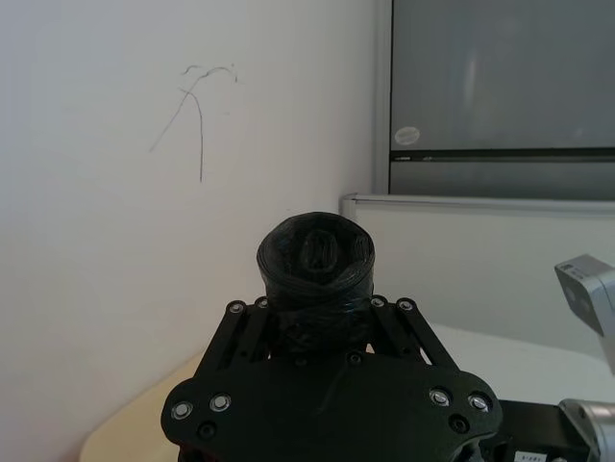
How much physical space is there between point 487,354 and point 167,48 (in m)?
0.741

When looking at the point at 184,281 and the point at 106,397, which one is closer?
the point at 106,397

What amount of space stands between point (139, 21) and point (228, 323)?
35.6cm

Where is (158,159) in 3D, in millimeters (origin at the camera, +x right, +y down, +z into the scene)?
(-163, -80, 413)

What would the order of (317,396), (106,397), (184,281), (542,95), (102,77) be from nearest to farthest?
(317,396) → (102,77) → (106,397) → (184,281) → (542,95)

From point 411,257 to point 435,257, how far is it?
54mm

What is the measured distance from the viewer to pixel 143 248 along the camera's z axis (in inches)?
16.44

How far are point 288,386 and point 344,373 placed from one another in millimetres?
17

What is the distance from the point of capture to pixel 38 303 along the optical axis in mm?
323

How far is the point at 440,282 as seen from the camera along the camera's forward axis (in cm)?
86.5

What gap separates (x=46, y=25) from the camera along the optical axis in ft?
0.975

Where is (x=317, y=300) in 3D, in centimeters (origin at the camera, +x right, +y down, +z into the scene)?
(0.4, 2.4, 13.2)

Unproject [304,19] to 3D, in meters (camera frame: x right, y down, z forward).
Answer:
(-0.004, -0.369, 0.652)

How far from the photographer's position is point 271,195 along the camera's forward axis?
638 millimetres

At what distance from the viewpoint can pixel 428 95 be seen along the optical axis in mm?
1070

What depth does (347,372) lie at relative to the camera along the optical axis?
0.114 metres

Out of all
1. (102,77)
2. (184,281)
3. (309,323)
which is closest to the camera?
(309,323)

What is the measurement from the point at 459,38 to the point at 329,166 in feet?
1.790

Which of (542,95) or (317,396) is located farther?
(542,95)

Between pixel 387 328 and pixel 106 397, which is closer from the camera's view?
pixel 387 328

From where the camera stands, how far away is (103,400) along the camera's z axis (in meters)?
0.395

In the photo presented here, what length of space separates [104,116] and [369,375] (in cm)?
35.0

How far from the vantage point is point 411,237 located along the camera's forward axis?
34.27 inches
